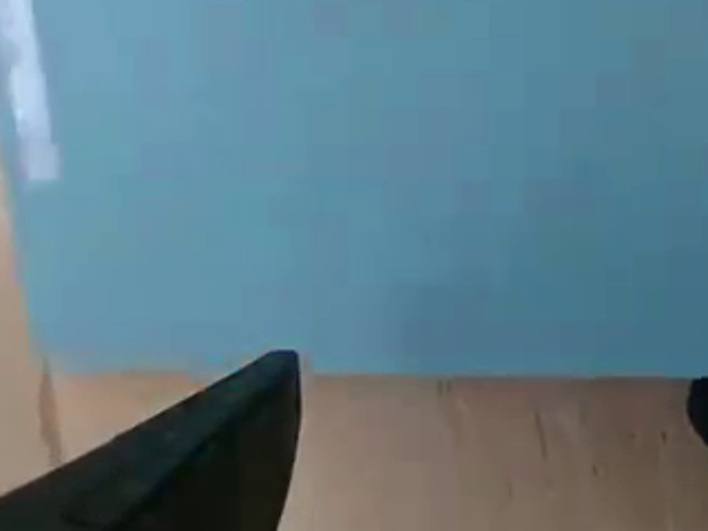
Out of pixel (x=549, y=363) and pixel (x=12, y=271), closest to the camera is pixel (x=549, y=363).
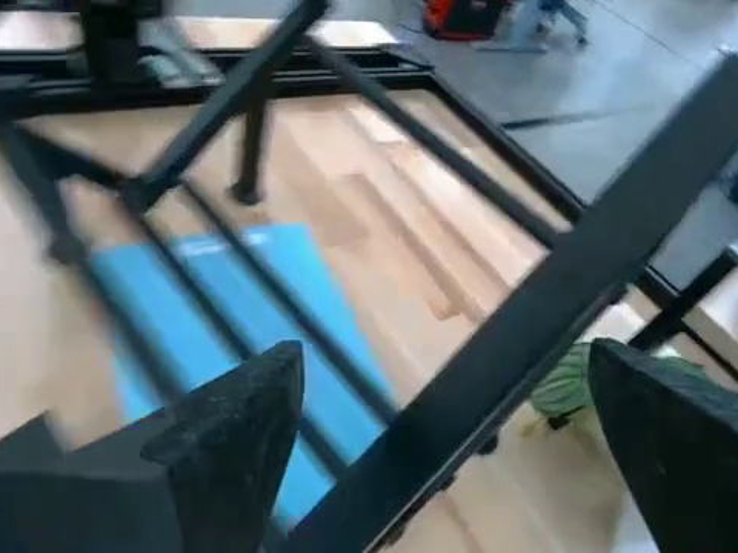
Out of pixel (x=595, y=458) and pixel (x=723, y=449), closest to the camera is pixel (x=723, y=449).
